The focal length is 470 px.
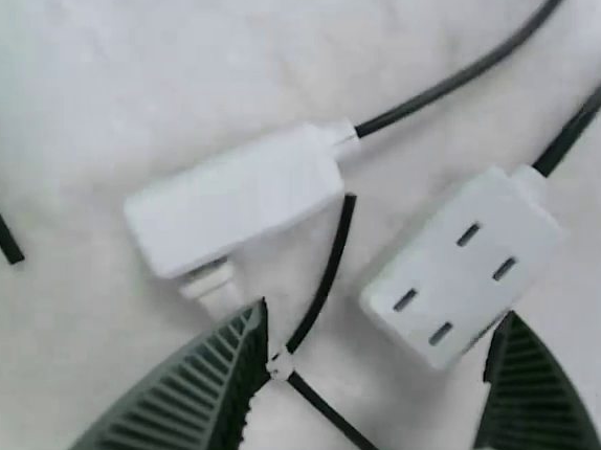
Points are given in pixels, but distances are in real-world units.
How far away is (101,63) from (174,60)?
20 mm

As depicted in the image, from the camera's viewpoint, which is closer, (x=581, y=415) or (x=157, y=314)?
(x=581, y=415)

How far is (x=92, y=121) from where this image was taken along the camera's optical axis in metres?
0.13

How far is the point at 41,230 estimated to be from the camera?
13.4 centimetres

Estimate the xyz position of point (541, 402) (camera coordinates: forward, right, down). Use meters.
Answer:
(0.088, 0.045, 0.033)

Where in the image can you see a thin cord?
(326,284)

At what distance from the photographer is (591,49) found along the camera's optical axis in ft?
0.41

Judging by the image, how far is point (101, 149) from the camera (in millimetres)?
130

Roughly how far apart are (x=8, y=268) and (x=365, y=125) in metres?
0.11

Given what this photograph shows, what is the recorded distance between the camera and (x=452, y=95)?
0.420ft

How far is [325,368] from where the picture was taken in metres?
0.14

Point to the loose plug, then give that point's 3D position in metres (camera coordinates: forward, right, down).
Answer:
(213, 286), at (0.118, -0.022, 0.015)

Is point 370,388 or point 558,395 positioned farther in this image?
point 370,388

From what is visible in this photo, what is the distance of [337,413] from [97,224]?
8.9 centimetres

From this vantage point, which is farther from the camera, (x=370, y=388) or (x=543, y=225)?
(x=370, y=388)

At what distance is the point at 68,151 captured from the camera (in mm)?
130

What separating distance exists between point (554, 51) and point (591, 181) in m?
0.04

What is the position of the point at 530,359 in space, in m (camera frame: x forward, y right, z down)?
(0.097, 0.047, 0.028)

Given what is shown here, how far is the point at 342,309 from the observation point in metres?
0.14
